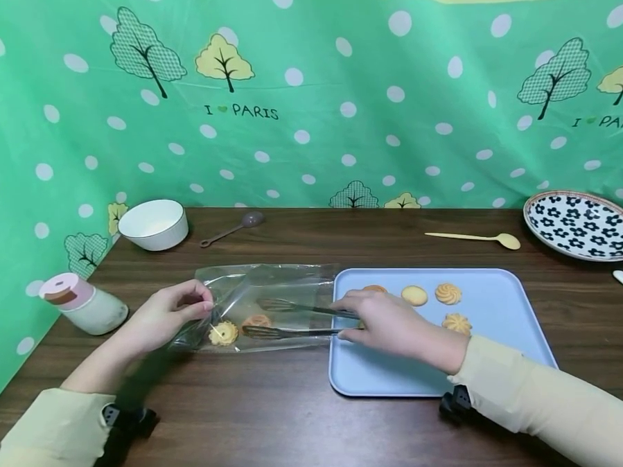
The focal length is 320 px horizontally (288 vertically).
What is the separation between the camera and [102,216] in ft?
2.139

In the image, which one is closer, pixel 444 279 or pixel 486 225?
pixel 444 279

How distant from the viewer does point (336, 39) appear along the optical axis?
1.416 ft

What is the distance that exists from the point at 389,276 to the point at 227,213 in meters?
0.384

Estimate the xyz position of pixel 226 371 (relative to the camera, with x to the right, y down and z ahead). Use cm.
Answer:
(-11.6, 21.3, 46.6)

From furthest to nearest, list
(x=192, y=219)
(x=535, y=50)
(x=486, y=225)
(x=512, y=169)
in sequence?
(x=192, y=219) > (x=486, y=225) > (x=512, y=169) > (x=535, y=50)

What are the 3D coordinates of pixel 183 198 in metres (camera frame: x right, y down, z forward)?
(-0.269, -0.082, 0.730)

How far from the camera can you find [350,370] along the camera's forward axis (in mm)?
431

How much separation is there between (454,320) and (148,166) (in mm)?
633

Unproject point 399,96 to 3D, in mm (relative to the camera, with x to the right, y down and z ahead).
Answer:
(126, -218, 455)

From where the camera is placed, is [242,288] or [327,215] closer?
[242,288]

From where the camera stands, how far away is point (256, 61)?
46.9 cm

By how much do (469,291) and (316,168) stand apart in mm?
363

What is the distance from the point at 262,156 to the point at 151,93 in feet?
0.626

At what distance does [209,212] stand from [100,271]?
8.85 inches

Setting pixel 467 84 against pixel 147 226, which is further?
pixel 147 226

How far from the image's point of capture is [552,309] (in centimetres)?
46.2

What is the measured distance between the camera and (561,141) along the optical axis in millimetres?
519

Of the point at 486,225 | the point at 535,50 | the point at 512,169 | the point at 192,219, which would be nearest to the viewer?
the point at 535,50

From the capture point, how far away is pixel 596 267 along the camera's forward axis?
1.662 feet

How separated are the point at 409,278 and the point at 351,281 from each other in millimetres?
99

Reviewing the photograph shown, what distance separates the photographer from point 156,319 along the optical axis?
422 millimetres

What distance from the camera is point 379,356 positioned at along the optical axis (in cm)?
44.3
